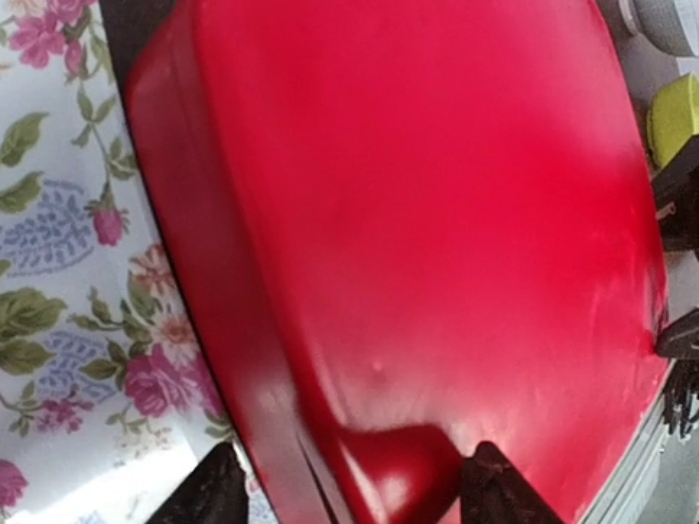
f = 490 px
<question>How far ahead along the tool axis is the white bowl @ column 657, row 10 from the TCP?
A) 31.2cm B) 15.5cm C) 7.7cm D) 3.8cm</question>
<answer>A</answer>
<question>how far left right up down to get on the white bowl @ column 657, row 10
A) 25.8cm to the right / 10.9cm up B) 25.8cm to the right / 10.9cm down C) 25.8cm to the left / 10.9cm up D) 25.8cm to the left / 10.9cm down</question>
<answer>A</answer>
